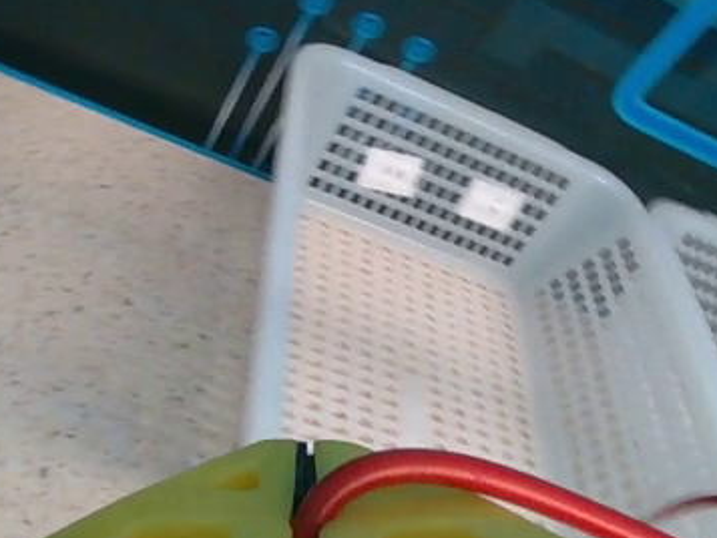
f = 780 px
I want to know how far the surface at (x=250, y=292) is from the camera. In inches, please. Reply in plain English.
The camera sees the surface at (x=250, y=292) at a depth of 18.3 in.

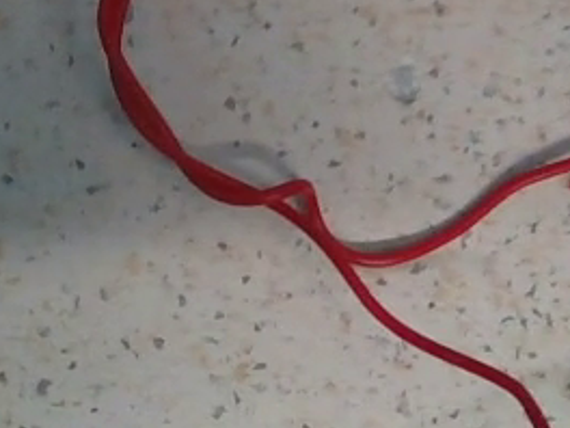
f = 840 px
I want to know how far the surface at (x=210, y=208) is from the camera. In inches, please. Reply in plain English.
The camera sees the surface at (x=210, y=208) at a depth of 7.0 in.

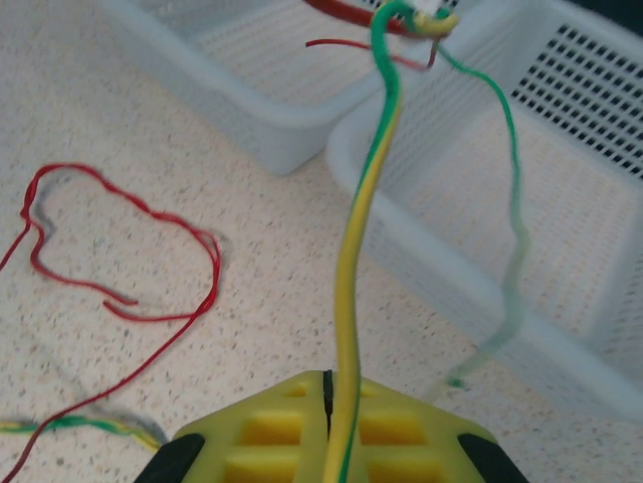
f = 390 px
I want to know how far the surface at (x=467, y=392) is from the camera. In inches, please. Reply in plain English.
The camera sees the surface at (x=467, y=392) at a depth of 10.6 in.

